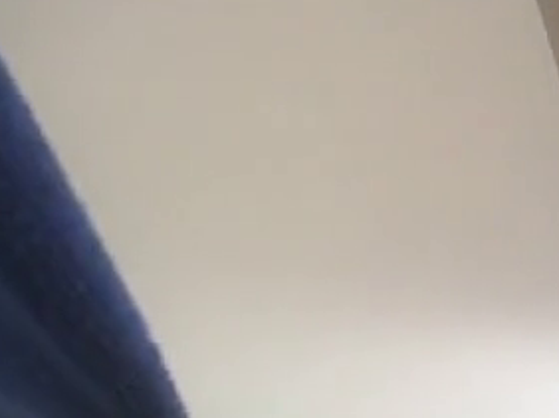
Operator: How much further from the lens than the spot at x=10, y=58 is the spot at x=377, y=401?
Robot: 10.0 centimetres.
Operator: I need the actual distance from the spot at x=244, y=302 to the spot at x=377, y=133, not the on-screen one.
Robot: 8.9 centimetres.
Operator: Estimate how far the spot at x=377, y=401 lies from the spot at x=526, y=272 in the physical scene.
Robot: 10.9 centimetres.
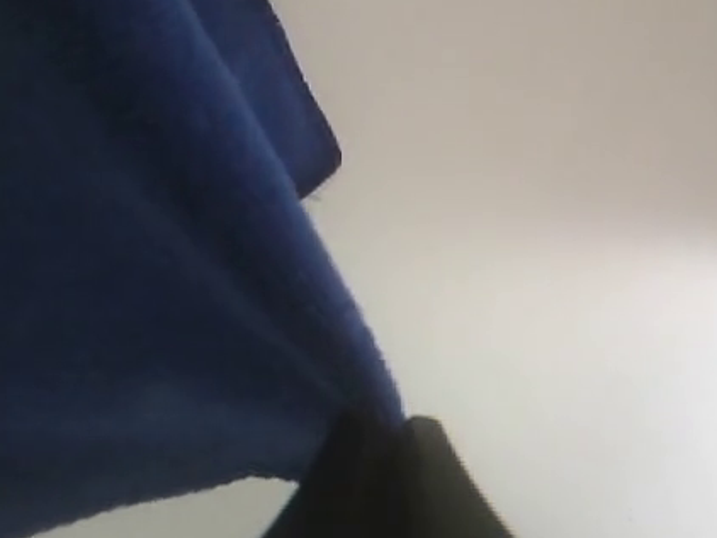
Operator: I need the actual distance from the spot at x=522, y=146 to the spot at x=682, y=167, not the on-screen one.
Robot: 12.7 centimetres.
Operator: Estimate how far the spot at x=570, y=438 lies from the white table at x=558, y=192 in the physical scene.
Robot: 11.7 centimetres.
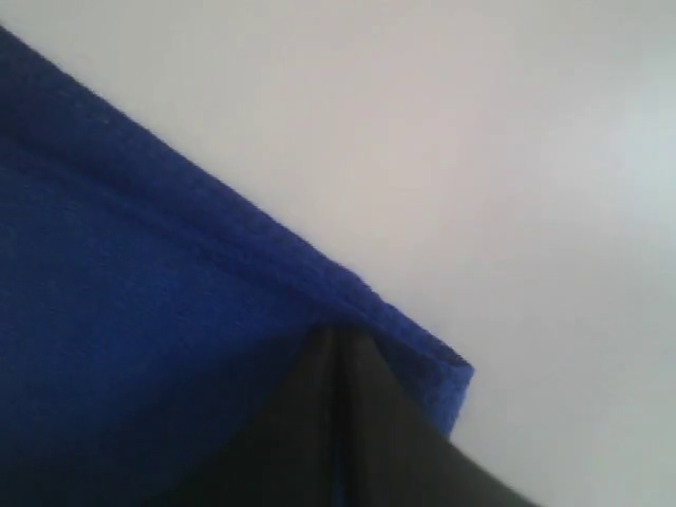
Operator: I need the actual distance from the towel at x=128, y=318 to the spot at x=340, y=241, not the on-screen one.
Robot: 4.8 centimetres.
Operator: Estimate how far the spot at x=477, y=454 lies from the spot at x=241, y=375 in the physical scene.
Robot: 5.8 centimetres.
